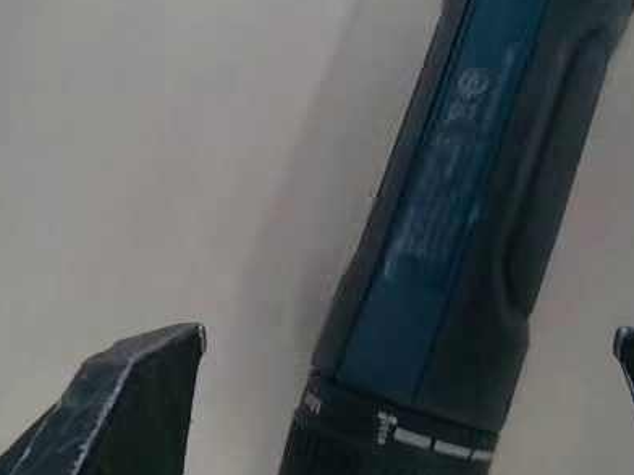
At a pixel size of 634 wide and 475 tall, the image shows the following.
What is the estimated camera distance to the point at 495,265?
0.112 m

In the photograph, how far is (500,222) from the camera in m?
0.113

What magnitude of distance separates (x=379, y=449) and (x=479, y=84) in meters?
0.068

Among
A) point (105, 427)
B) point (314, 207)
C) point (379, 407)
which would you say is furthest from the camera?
point (314, 207)

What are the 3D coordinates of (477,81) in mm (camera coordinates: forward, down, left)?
(118, -29, -30)

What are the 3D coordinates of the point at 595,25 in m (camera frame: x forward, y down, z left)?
(0.121, -0.041, -0.054)

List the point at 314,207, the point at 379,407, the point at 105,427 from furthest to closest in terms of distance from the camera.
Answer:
the point at 314,207
the point at 379,407
the point at 105,427

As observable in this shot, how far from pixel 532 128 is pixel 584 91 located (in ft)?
0.051

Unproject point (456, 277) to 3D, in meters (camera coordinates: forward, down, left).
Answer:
(0.110, 0.007, -0.025)

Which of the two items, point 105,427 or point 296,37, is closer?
point 105,427

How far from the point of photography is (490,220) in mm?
112

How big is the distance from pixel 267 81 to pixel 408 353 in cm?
8.1

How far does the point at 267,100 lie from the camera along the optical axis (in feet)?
0.516

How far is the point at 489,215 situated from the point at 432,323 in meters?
0.022

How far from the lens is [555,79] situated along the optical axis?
4.62 inches

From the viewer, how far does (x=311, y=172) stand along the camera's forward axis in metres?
0.154

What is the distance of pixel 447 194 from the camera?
11.4 centimetres

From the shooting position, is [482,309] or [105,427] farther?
[482,309]

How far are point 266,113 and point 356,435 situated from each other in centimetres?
8.3

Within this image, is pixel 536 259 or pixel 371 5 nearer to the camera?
pixel 536 259

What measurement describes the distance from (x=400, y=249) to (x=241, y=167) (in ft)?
0.184

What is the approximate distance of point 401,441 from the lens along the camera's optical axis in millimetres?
105

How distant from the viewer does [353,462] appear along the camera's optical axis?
10.6 cm
